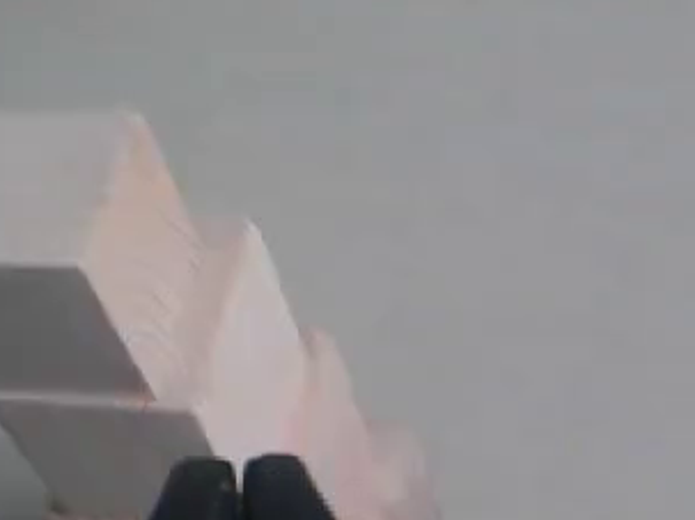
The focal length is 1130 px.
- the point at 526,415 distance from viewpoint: 418 millimeters.
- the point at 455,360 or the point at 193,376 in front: The point at 193,376.
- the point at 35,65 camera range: 601 millimeters.
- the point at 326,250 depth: 482 millimeters.
